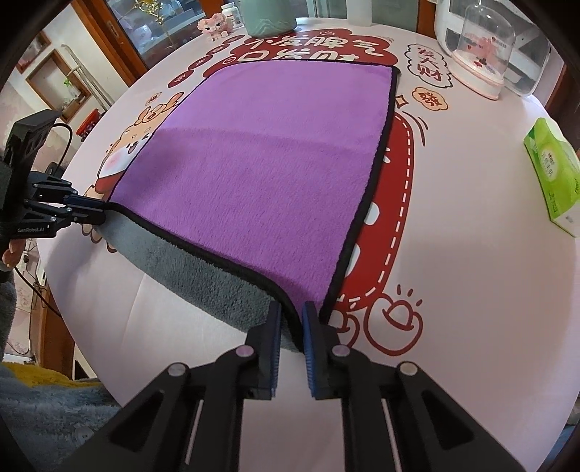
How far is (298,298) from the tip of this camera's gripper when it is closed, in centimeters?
1.4

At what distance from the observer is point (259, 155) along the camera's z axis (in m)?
0.18

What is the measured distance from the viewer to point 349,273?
0.15 metres

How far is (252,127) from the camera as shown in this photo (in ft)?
0.66

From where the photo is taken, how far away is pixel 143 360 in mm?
149

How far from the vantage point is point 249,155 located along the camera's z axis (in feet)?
0.61

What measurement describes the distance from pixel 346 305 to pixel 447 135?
20.9 cm

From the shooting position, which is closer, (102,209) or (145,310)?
(145,310)

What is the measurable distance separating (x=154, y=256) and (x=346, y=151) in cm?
18.8

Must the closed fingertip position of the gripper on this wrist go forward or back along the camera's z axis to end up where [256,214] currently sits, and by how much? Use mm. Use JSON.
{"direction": "forward", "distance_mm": 37}

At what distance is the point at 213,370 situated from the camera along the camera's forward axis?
0.215ft

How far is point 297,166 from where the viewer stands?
17.5 centimetres

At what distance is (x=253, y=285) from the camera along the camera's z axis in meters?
0.14

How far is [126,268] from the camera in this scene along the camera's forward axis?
180 mm

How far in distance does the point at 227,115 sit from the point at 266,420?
0.30m

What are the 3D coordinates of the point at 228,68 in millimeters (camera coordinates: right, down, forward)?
(-105, -302, 268)

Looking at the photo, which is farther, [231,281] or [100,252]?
[100,252]

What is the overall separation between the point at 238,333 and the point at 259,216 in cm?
8.8

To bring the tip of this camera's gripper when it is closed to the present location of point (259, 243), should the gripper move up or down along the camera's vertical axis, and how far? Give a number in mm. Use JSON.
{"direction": "up", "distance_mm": 41}

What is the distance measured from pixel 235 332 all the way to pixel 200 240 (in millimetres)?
77

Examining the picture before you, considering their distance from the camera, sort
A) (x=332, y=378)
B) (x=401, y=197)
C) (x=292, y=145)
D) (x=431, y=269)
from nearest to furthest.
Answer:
(x=332, y=378) → (x=431, y=269) → (x=401, y=197) → (x=292, y=145)

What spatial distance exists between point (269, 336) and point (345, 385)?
0.04 meters

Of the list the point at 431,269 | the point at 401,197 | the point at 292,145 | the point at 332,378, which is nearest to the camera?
the point at 332,378

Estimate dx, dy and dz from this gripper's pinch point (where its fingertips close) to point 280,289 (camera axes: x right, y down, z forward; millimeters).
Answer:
(-8, -13, 3)

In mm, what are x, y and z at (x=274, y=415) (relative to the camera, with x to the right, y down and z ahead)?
(-11, 115, 123)

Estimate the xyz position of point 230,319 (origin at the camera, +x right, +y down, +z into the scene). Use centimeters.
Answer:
(-4.1, 4.7, 14.2)

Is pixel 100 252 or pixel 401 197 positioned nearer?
pixel 401 197
